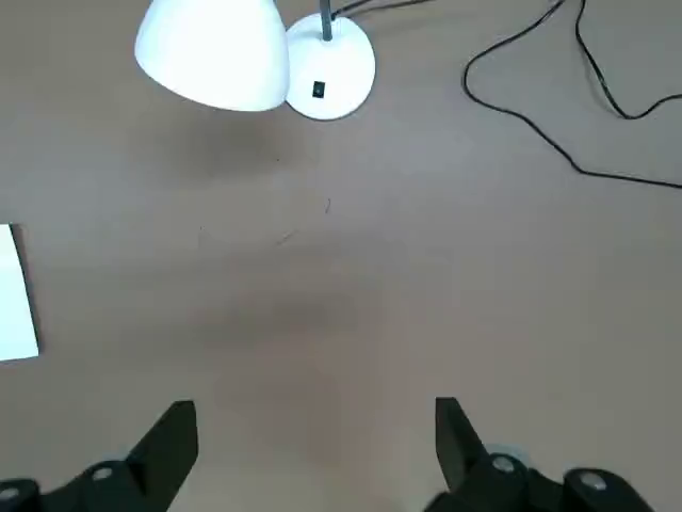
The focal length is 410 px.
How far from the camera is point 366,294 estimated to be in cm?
62.3

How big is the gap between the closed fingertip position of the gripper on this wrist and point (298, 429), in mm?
553

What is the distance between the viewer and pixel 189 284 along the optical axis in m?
0.631

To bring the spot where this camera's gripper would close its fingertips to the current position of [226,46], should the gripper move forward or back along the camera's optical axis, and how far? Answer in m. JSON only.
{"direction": "forward", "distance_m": 0.121}

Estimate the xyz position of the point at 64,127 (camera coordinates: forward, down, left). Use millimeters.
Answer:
(601, -192, 408)

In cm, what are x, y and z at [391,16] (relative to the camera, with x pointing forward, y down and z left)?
(56.2, -33.1, -6.7)

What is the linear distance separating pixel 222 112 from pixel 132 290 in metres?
0.304

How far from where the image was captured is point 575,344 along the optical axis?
0.623m

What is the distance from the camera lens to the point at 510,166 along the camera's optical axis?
23.08 inches

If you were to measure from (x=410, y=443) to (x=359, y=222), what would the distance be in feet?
1.190

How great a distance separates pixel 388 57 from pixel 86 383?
26.96 inches

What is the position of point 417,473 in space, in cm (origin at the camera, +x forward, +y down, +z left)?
(66.7, 35.0, -12.2)

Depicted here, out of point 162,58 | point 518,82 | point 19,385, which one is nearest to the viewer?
point 162,58

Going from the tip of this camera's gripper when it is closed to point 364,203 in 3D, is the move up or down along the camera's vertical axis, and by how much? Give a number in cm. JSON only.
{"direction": "up", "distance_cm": 13.4}

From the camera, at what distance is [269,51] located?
11.61 inches

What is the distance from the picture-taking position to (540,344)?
24.59 inches

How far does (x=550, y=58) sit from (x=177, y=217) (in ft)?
1.889

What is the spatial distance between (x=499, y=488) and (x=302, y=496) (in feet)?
2.270

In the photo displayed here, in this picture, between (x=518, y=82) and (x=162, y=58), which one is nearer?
(x=162, y=58)

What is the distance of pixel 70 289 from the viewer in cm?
63.9

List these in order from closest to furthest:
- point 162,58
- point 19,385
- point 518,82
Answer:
point 162,58
point 518,82
point 19,385

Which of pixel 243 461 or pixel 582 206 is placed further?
pixel 243 461

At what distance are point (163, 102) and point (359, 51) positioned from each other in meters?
0.289

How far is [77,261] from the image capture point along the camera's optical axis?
2.073 feet

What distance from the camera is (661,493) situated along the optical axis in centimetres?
65.3

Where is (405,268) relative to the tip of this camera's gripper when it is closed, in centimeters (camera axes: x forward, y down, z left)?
(45.9, -3.9, -10.2)

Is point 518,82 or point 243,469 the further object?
point 243,469
